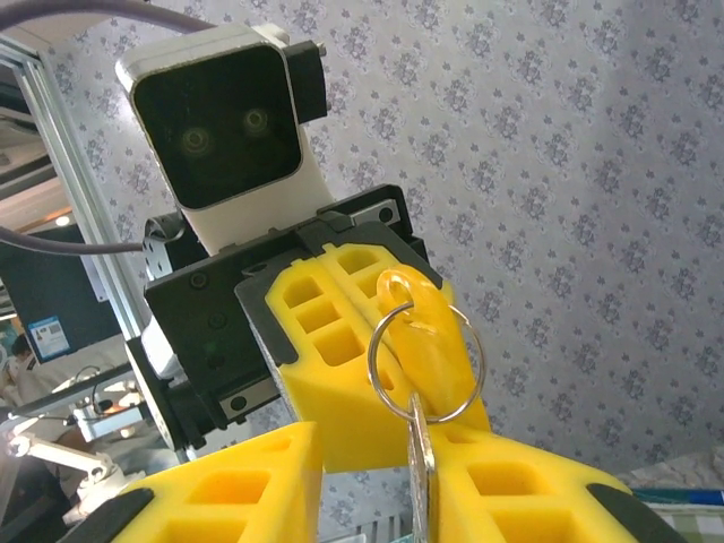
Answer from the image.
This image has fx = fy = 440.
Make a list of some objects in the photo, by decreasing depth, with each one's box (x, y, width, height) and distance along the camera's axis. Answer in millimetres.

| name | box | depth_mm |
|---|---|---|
| black panel | [0, 225, 120, 127] | 779 |
| black panel | [132, 45, 170, 164] | 123 |

